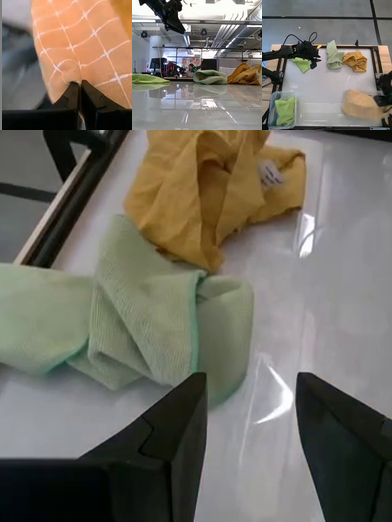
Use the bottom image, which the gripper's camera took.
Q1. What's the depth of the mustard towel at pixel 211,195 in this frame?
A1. Roughly 39.0 cm.

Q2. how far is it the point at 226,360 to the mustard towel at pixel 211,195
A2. roughly 18.7 cm

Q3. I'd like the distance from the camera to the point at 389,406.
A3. 32.3 cm.

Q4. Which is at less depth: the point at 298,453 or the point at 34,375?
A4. The point at 298,453, by the look of it.

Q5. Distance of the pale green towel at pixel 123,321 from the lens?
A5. The depth is 31.9 cm.

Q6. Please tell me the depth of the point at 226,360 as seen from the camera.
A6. The depth is 32.5 cm.

